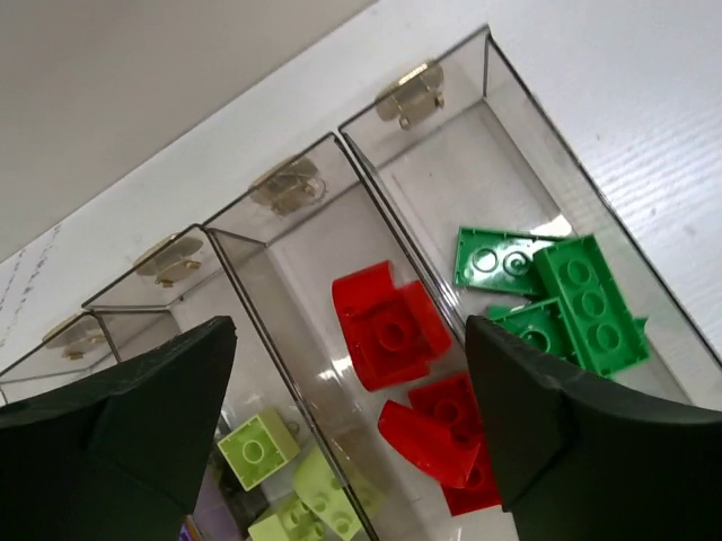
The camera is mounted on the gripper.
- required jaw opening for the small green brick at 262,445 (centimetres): 3.7
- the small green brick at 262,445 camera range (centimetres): 24.2
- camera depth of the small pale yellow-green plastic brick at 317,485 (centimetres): 23.6
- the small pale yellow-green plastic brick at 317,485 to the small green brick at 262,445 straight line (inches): 1.5
